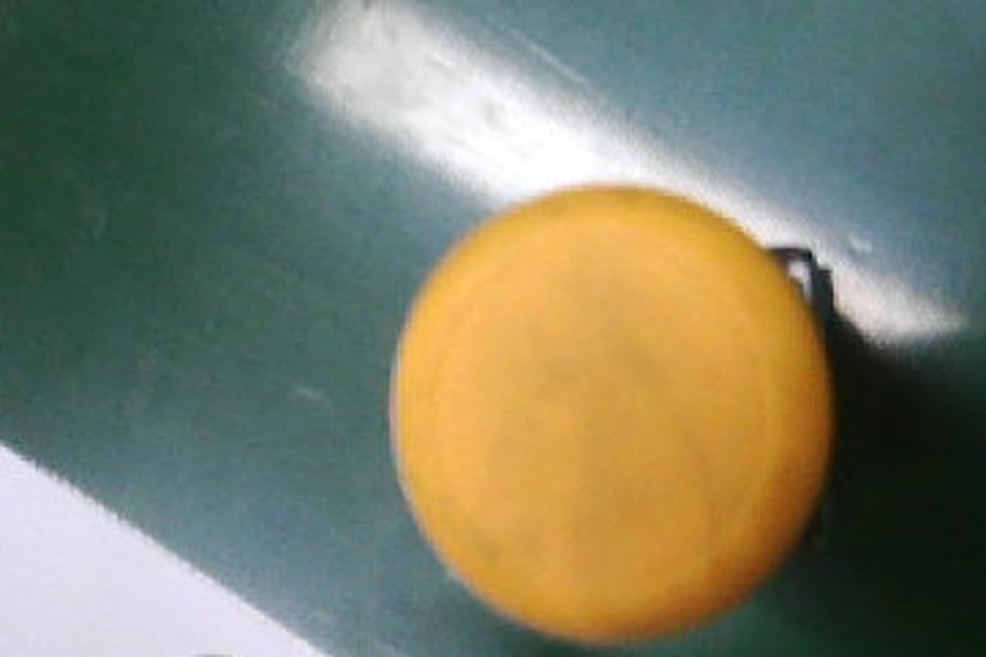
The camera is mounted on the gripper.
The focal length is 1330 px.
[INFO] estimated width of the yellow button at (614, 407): 4 cm
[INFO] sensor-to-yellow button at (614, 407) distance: 11 cm
